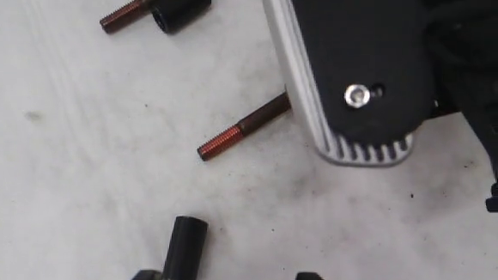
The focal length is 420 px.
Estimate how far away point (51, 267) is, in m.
0.224
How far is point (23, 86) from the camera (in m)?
0.250
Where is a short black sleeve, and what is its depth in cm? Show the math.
Position in the image: (185, 249)
Endpoints: (169, 246), (202, 254)
Size in pixels = sqrt((202 - 169)**2 + (254 - 246)**2) = 34 px
Real size ~ 1.7 cm
Depth = focal length * real size / size in pixels = 420 * 1.7 / 34 = 21.0 cm
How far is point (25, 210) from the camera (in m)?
0.231
